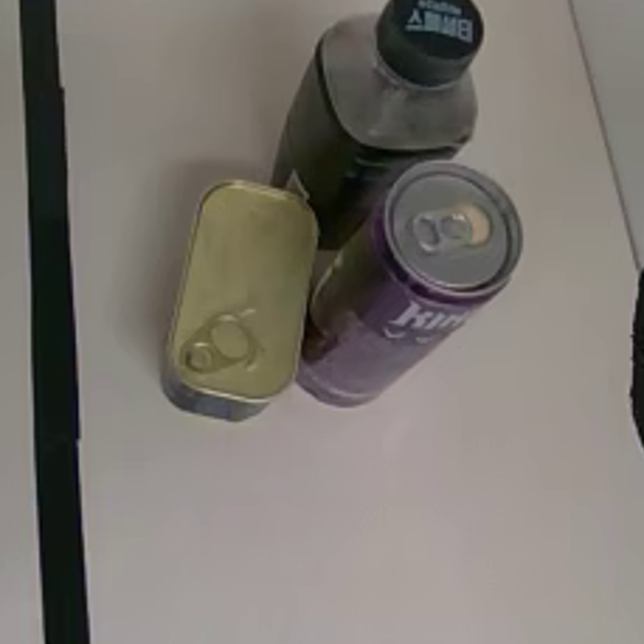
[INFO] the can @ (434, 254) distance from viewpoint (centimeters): 40.0
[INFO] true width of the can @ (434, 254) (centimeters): 5.2
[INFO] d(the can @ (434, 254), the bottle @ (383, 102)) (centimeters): 7.7
